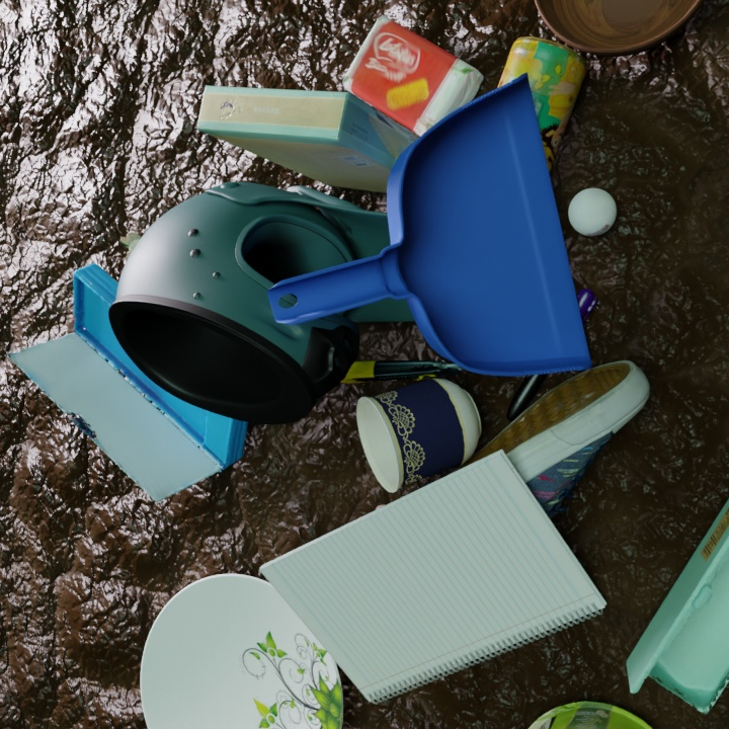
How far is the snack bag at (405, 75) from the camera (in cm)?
86.1
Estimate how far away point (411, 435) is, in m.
0.780
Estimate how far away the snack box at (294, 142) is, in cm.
79.3
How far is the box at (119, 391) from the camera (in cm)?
91.8
